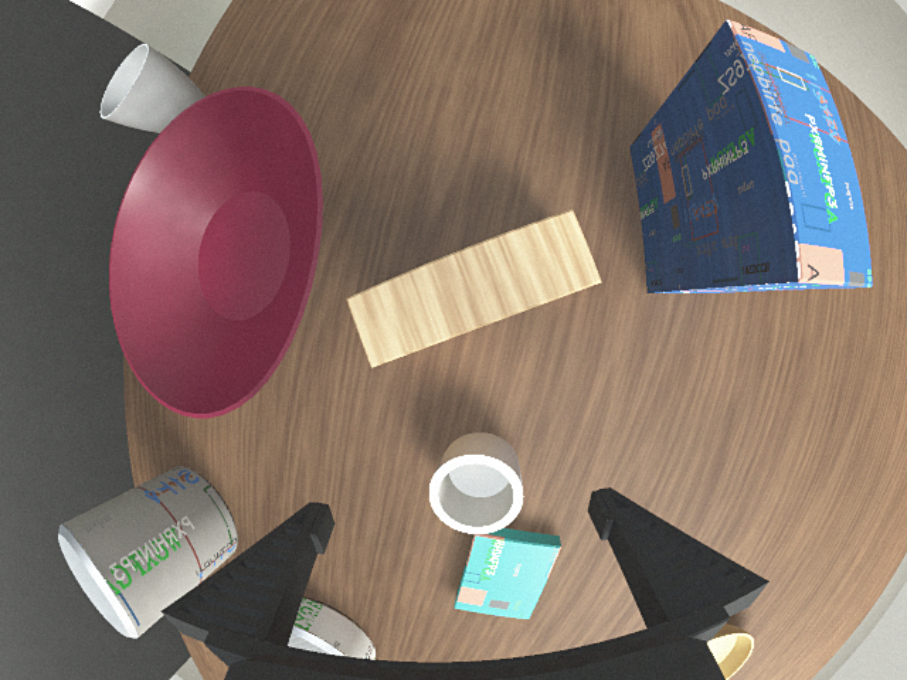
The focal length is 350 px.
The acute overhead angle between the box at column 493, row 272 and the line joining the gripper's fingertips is 18 degrees.
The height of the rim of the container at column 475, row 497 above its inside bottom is 2.4 centimeters.
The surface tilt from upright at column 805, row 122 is 90 degrees.
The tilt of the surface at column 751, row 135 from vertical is 0 degrees.
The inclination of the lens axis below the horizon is 80 degrees.
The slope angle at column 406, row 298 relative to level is 0 degrees.
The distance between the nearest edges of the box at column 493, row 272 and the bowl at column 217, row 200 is 1.4 centimeters.
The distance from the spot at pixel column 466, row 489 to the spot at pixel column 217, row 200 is 19.8 centimeters.
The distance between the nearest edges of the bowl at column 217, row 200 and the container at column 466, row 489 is 7.1 centimeters.
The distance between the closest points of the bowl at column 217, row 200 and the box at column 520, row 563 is 11.3 centimeters.
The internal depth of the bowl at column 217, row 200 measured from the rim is 4.0 centimeters.
